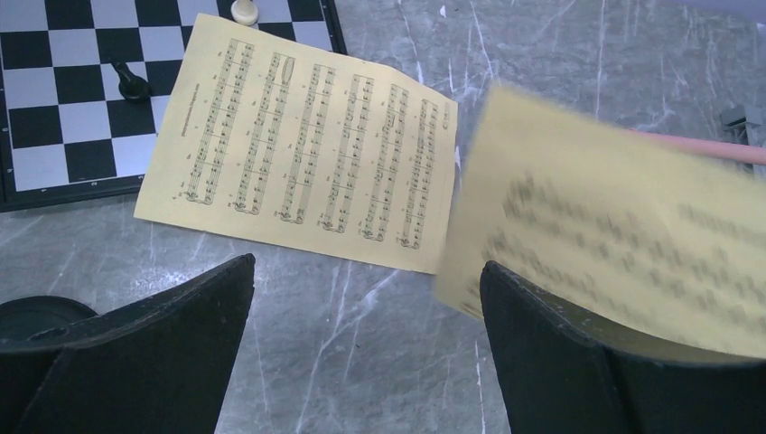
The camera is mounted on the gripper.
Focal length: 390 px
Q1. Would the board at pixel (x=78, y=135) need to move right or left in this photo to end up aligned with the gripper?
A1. right

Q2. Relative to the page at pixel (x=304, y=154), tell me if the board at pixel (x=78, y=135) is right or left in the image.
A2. left

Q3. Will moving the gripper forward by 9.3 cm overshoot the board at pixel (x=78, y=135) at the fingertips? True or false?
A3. false

